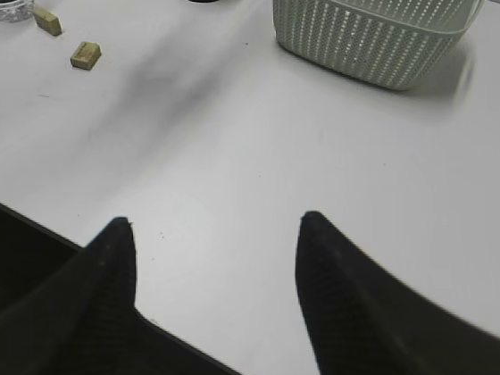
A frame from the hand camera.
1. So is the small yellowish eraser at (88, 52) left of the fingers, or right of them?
Horizontally, the small yellowish eraser at (88, 52) is offset from the gripper to the left.
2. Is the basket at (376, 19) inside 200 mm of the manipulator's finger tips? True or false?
False.
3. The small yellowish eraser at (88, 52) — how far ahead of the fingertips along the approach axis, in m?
The forward offset of the small yellowish eraser at (88, 52) from the gripper's fingertips along the approach axis is 0.392 m.
